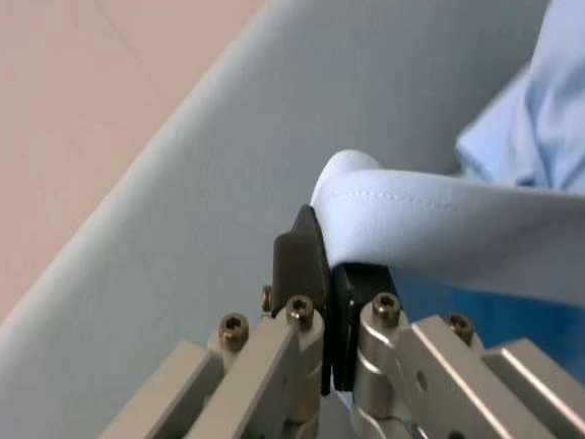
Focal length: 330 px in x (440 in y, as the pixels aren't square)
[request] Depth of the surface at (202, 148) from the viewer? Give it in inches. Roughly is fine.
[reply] 19 inches
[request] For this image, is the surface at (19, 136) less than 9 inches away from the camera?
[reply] No
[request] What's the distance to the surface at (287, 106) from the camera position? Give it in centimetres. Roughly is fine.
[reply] 51 centimetres
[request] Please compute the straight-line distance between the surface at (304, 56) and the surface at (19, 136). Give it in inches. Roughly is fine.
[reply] 18 inches
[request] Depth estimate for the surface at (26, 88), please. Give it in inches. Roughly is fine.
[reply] 20 inches
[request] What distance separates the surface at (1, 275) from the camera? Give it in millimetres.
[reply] 532 millimetres
